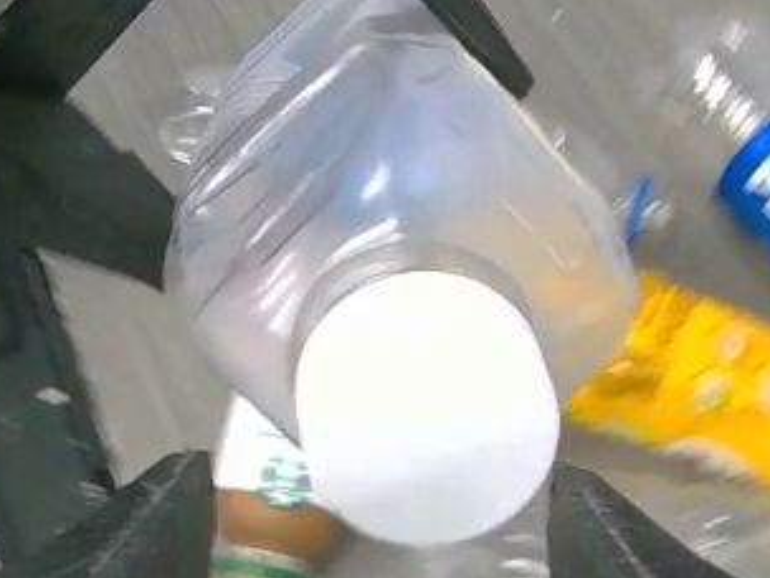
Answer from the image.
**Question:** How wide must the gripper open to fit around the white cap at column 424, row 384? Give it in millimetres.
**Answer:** approximately 39 mm

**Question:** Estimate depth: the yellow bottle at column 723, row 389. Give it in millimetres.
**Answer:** approximately 395 mm

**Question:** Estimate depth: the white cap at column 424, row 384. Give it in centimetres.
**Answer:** approximately 16.5 cm

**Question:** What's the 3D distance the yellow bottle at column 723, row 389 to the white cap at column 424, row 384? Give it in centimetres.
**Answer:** approximately 25.7 cm

